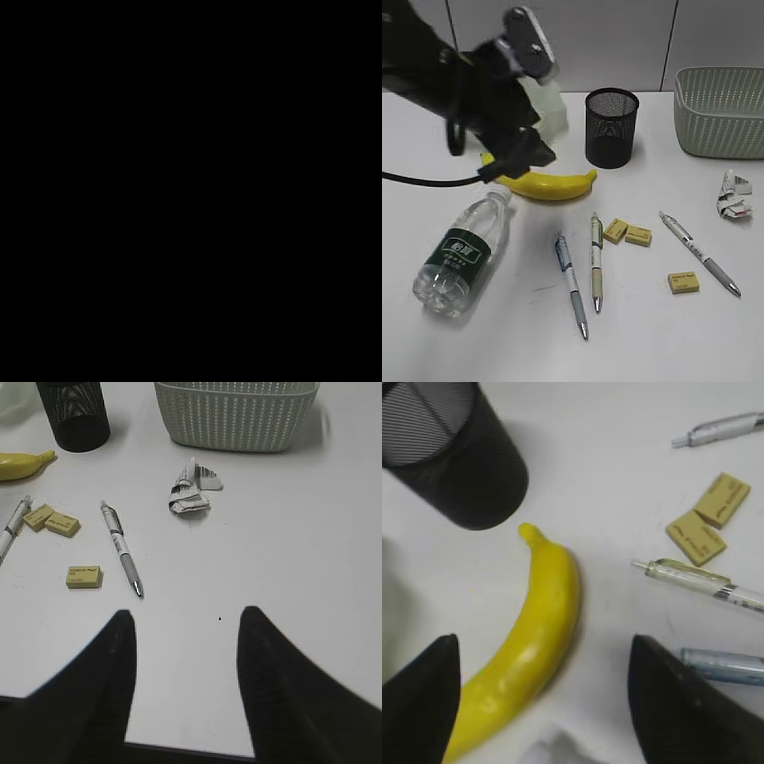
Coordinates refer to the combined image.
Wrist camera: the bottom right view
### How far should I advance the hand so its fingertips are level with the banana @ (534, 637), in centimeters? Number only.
11

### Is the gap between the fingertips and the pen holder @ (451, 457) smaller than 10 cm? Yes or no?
no

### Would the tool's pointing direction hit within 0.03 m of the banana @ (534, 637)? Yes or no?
no

